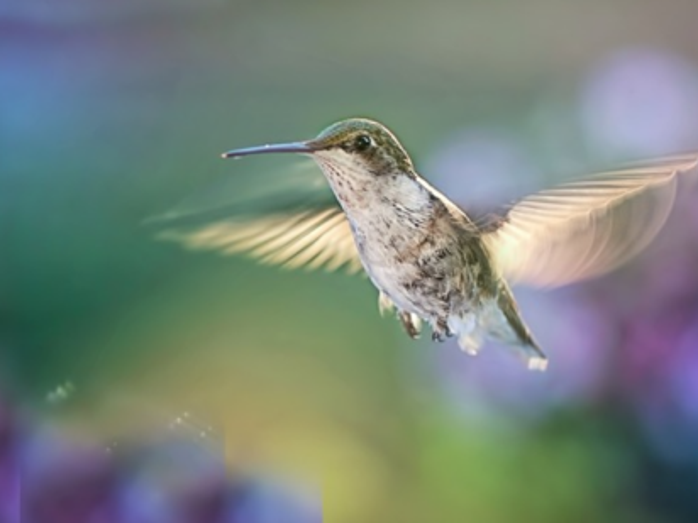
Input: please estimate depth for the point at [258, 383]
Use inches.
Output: 14.4 in
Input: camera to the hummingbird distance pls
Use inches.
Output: 10.6 in
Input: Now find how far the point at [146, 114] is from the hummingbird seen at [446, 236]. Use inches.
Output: 5.0 in
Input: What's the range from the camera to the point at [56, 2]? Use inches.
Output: 14.6 in
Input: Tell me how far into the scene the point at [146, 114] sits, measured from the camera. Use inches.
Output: 14.5 in
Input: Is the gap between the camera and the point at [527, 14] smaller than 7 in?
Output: No
